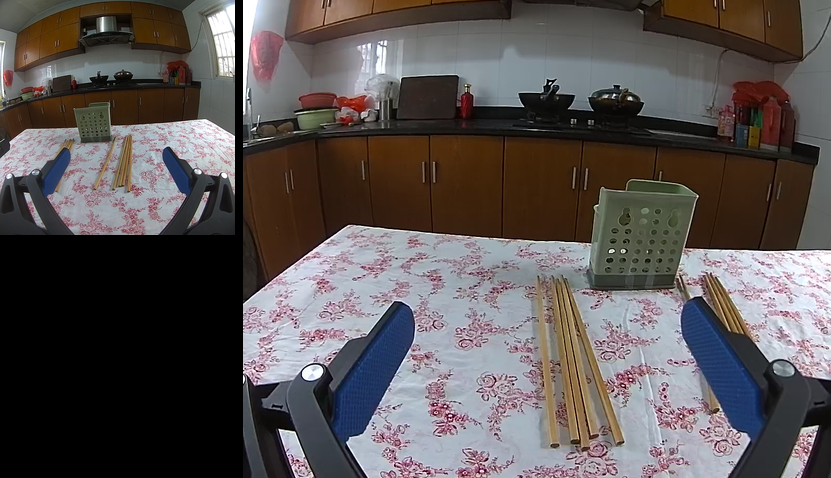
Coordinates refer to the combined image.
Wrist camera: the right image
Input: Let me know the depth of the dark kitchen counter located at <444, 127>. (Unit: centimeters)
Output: About 147.6 centimeters.
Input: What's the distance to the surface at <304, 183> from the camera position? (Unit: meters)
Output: About 1.431 meters.
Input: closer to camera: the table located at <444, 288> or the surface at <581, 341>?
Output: The surface at <581, 341>.
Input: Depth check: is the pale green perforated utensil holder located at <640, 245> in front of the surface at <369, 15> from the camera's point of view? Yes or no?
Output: Yes.
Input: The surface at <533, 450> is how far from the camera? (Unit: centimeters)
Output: About 20.6 centimeters.
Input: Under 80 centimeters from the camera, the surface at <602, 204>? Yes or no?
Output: Yes.
